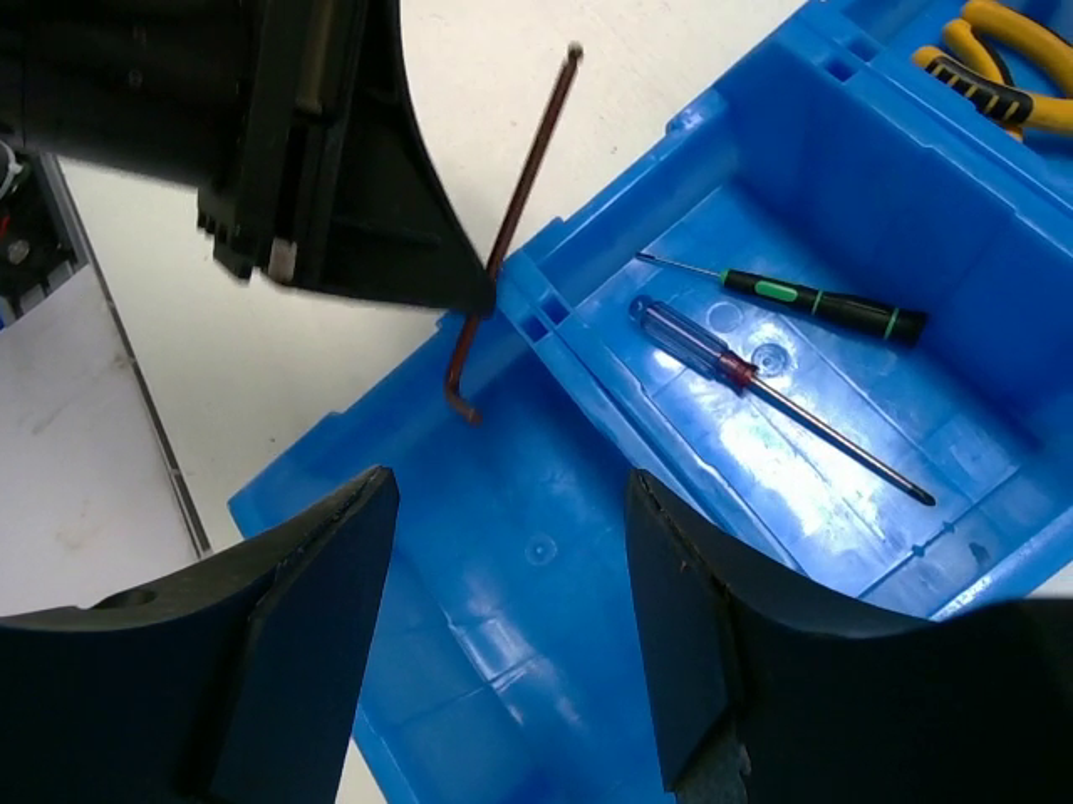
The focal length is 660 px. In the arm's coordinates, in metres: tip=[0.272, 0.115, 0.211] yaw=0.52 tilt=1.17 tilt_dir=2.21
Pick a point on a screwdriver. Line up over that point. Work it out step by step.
Screwdriver: pixel (676, 334)
Going straight down, the gripper lands at: (626, 545)
Gap right in the image ~ 0.031 m
Gap up in the image ~ 0.108 m
Image right, in the arm's axes = (cos(yaw), sin(yaw)) = (cos(0.52), sin(0.52)) = (0.868, 0.497)
Image up, in the arm's axes = (-sin(yaw), cos(yaw)) = (-0.497, 0.868)
Move = gap right * image right + gap up * image up = 0.031 * (0.868, 0.497) + 0.108 * (-0.497, 0.868) = (-0.027, 0.109) m
Target = tip + move = (0.272, 0.115) + (-0.027, 0.109) = (0.245, 0.224) m
Length of the move = sqrt((-0.027)**2 + 0.109**2) = 0.112 m
Already lined up (within 0.02 m)? 0.112 >= 0.02, so no
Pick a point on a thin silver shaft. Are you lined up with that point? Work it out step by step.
Thin silver shaft: pixel (822, 427)
Going straight down, the gripper lands at: (626, 545)
Gap right in the image ~ 0.097 m
Gap up in the image ~ 0.055 m
Image right, in the arm's axes = (cos(yaw), sin(yaw)) = (cos(0.52), sin(0.52)) = (0.868, 0.497)
Image up, in the arm's axes = (-sin(yaw), cos(yaw)) = (-0.497, 0.868)
Move = gap right * image right + gap up * image up = 0.097 * (0.868, 0.497) + 0.055 * (-0.497, 0.868) = (0.057, 0.096) m
Target = tip + move = (0.272, 0.115) + (0.057, 0.096) = (0.329, 0.211) m
Length of the move = sqrt(0.057**2 + 0.096**2) = 0.112 m
Lined up (within 0.02 m)? 0.112 >= 0.02, so no
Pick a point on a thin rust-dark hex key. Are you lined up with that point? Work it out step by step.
Thin rust-dark hex key: pixel (497, 260)
Going straight down, the gripper lands at: (626, 545)
Gap right in the image ~ -0.031 m
Gap up in the image ~ 0.101 m
Image right, in the arm's axes = (cos(yaw), sin(yaw)) = (cos(0.52), sin(0.52)) = (0.868, 0.497)
Image up, in the arm's axes = (-sin(yaw), cos(yaw)) = (-0.497, 0.868)
Move = gap right * image right + gap up * image up = -0.031 * (0.868, 0.497) + 0.101 * (-0.497, 0.868) = (-0.077, 0.072) m
Target = tip + move = (0.272, 0.115) + (-0.077, 0.072) = (0.195, 0.187) m
Length of the move = sqrt((-0.077)**2 + 0.072**2) = 0.105 m
Lined up (within 0.02 m)? 0.105 >= 0.02, so no
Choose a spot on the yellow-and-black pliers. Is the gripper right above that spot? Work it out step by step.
Yellow-and-black pliers: pixel (978, 74)
Going straight down, the gripper lands at: (626, 545)
Gap right in the image ~ 0.178 m
Gap up in the image ~ 0.214 m
Image right, in the arm's axes = (cos(yaw), sin(yaw)) = (cos(0.52), sin(0.52)) = (0.868, 0.497)
Image up, in the arm's axes = (-sin(yaw), cos(yaw)) = (-0.497, 0.868)
Move = gap right * image right + gap up * image up = 0.178 * (0.868, 0.497) + 0.214 * (-0.497, 0.868) = (0.048, 0.274) m
Target = tip + move = (0.272, 0.115) + (0.048, 0.274) = (0.320, 0.389) m
Length of the move = sqrt(0.048**2 + 0.274**2) = 0.278 m
Lined up (within 0.02 m)? 0.278 >= 0.02, so no
